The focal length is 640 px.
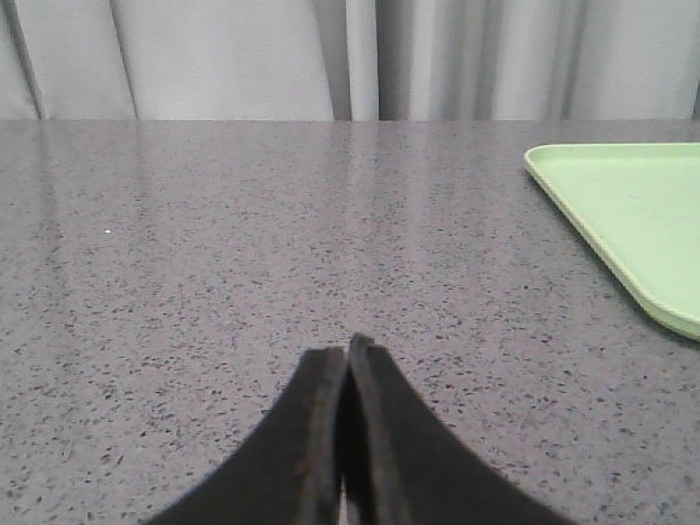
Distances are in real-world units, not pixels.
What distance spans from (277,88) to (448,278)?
0.356 m

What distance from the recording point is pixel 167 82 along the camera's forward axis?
612mm

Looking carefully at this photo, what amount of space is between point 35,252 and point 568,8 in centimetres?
50.8

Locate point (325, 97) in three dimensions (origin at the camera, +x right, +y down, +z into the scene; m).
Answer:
(-0.024, -0.161, 0.619)

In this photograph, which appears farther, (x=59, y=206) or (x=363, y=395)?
(x=59, y=206)

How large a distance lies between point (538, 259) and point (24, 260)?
27.9 centimetres

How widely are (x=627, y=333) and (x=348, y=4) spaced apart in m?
0.418

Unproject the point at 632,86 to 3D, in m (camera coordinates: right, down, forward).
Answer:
(0.274, -0.170, 0.622)

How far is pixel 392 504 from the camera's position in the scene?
71 millimetres

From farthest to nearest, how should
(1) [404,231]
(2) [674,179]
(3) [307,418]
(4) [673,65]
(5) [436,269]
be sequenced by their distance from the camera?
(4) [673,65] > (2) [674,179] > (1) [404,231] > (5) [436,269] > (3) [307,418]

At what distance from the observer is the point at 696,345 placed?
0.273m

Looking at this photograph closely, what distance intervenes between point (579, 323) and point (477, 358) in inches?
2.24

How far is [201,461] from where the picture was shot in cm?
21.4

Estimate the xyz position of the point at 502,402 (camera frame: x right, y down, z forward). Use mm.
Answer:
(56, 52, 240)

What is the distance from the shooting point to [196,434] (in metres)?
0.226

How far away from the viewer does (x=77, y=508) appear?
197mm

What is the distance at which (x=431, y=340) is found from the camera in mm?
278

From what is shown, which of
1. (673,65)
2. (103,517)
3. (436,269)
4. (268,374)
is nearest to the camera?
(103,517)

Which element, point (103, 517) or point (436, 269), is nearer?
point (103, 517)

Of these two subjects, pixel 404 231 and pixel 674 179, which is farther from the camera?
pixel 674 179

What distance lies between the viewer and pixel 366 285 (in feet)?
1.059

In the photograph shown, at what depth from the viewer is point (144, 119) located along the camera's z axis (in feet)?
2.060

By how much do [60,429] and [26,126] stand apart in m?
0.472
